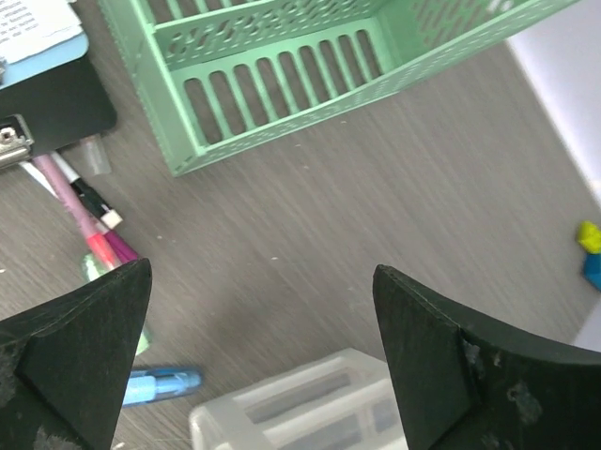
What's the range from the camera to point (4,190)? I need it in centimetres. Approx. 27.3 centimetres
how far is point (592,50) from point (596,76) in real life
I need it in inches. Approx. 1.3 inches
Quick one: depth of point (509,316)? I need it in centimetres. Approx. 50.8 centimetres
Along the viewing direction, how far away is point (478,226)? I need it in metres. Approx. 0.490 metres
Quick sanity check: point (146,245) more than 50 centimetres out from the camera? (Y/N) N
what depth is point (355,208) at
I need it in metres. Approx. 0.412 metres
